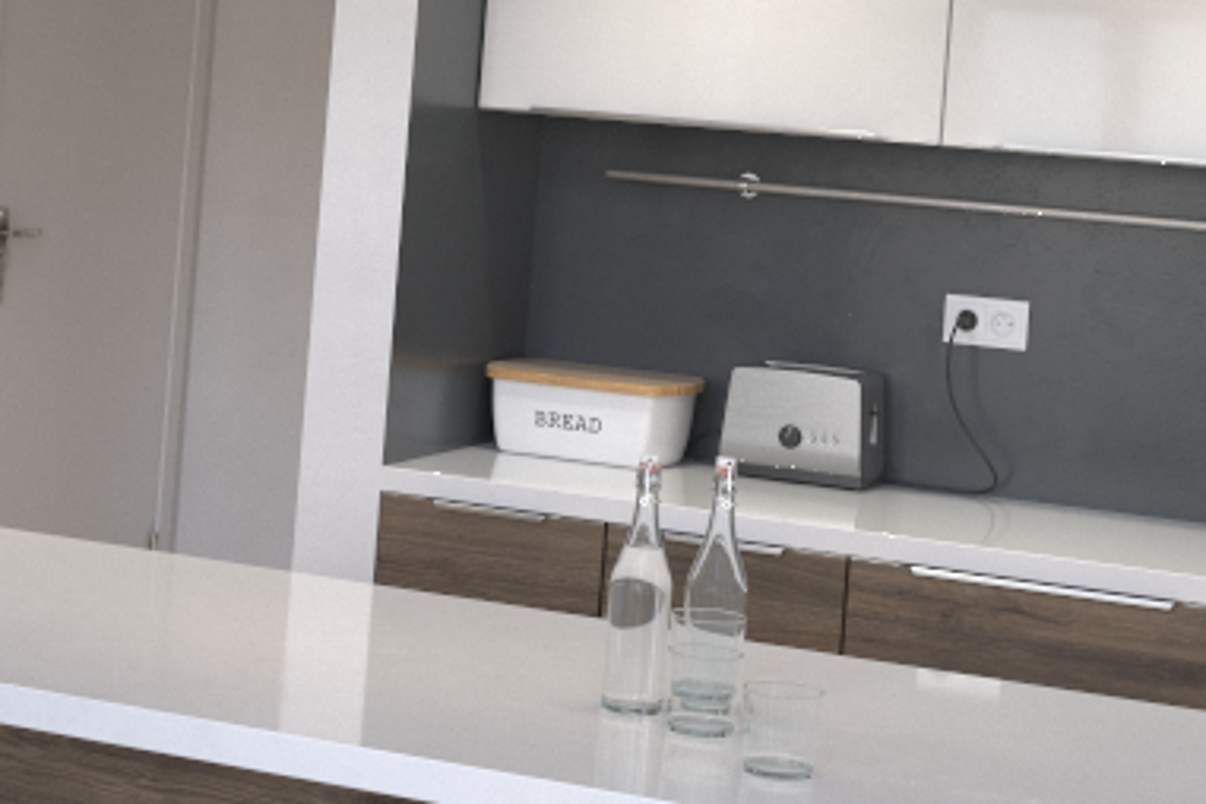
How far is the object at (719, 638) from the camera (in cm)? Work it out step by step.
Opposite edges: (723, 458), (723, 742)
True span ≈ 28.4 cm
Apparent span = 742 - 458 = 284 px
Focal length ≈ 2810 px
Distance = focal length · true span / apparent span = 2810 · 28.4 / 284 = 281.0 cm
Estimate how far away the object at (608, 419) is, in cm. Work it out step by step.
Opposite edges: (492, 402), (691, 426)
True span ≈ 35.7 cm
Apparent span = √((691 - 492)² + (426 - 402)²) = 200 px
Distance = focal length · true span / apparent span = 2810 · 35.7 / 200 = 501.6 cm
